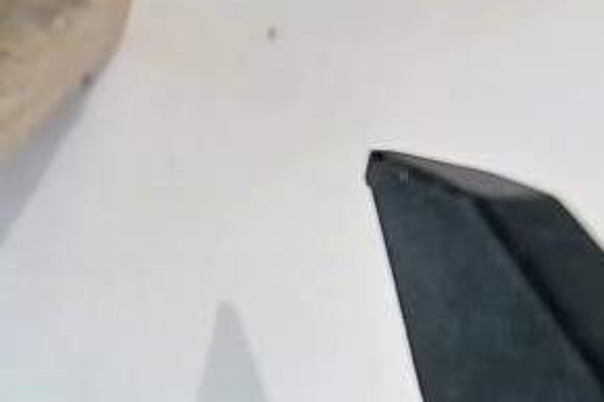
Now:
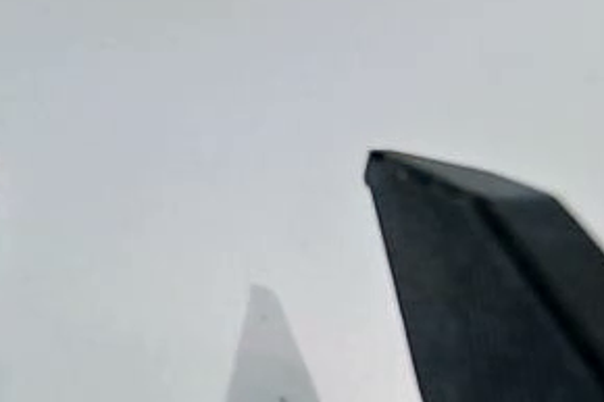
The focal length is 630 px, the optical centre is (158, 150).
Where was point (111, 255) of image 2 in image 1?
[534, 123]
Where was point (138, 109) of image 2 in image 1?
[553, 13]
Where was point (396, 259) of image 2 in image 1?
on the gripper
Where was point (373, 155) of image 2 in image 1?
on the gripper
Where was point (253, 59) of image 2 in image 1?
out of view
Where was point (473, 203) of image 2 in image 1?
on the gripper
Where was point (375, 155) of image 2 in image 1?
on the gripper
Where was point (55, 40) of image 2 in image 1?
out of view
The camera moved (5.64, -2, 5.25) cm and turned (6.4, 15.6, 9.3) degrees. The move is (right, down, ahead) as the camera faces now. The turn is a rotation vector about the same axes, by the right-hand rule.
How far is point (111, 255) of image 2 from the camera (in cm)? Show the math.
Same point in image 1: (534, 123)
Lens distortion: small
Without the rotation = (534, 123) rotated by (-6.4, -15.6, -9.3) degrees = (327, 152)
Disparity in x = 327 - 111 = 216 px
Pixels from centre = 327 - 158 = 169 px
Depth = (focal length × move right - pixels from centre × move ahead) / disparity = (630 × 5.64 - 169 × 5.25) / 216 = (3553.2 - 887.25) / 216 = 2665.95 / 216 = 12.3 cm
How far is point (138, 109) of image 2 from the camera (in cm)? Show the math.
Same point in image 1: (553, 13)
Lens distortion: small
Without the rotation = (553, 13) rotated by (-6.4, -15.6, -9.3) degrees = (322, 56)
Disparity in x = 322 - 138 = 184 px
Pixels from centre = 322 - 158 = 164 px
Depth = (focal length × move right - pixels from centre × move ahead) / disparity = (630 × 5.64 - 164 × 5.25) / 184 = (3553.2 - 861) / 184 = 2692.2 / 184 = 14.6 cm
